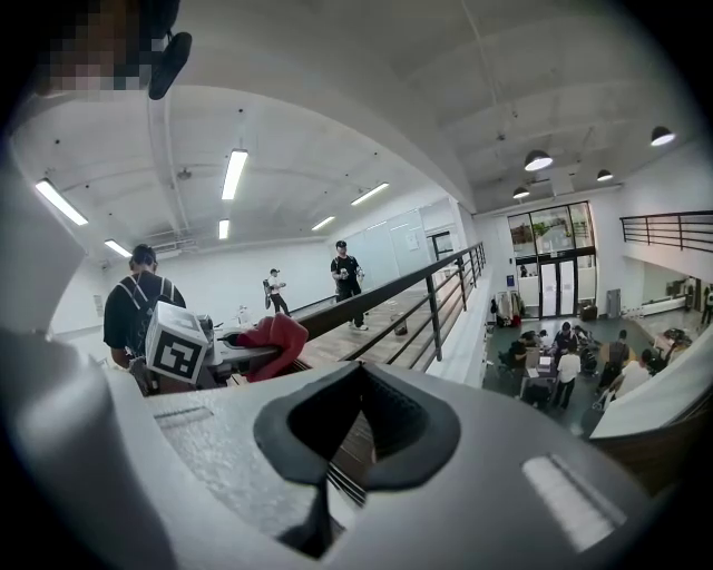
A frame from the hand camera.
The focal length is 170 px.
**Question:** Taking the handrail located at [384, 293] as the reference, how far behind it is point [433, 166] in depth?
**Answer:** 0.86 metres.

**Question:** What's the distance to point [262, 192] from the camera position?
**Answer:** 3.64 metres.

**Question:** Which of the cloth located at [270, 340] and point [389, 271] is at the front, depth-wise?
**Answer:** The cloth located at [270, 340].

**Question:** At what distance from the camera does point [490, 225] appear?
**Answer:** 5.37 metres.

